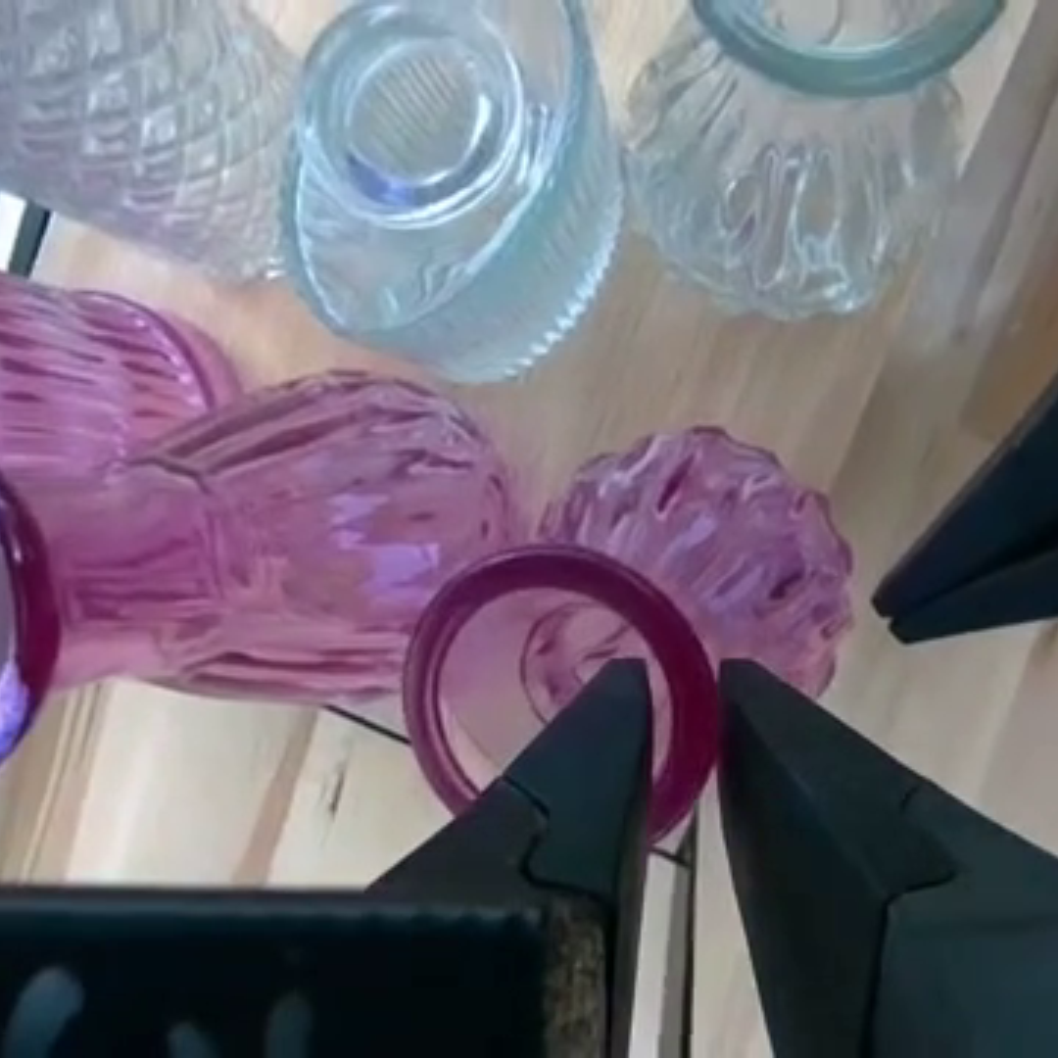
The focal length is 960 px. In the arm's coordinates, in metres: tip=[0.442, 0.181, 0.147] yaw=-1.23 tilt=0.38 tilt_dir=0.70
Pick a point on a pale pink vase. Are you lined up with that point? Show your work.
Pale pink vase: at (689, 574)
Going straight down, the gripper lands at: (722, 607)
Offset right in the image: about -0.003 m
Offset up in the image: about 0.014 m
Image right, in the arm's axes = (cos(yaw), sin(yaw)) = (cos(-1.23), sin(-1.23)) = (0.334, -0.942)
Image up, in the arm's axes = (-sin(yaw), cos(yaw)) = (0.942, 0.334)
Move = offset right * image right + offset up * image up = -0.003 * (0.334, -0.942) + 0.014 * (0.942, 0.334) = (0.012, 0.008) m
Goal = tip + move = (0.442, 0.181) + (0.012, 0.008) = (0.454, 0.189) m
Distance to move = sqrt(0.012^2 + 0.008^2) = 0.014 m
Lined up (within 0.02 m)? 0.014 < 0.02, so yes
